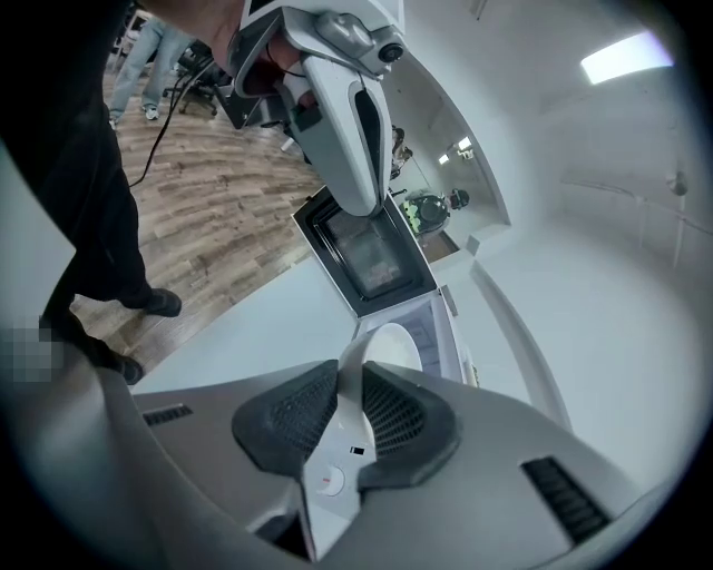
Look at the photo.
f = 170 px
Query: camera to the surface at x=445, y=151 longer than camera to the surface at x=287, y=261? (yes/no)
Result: yes
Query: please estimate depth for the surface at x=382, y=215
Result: roughly 0.37 m
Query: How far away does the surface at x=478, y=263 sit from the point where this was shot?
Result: roughly 1.92 m
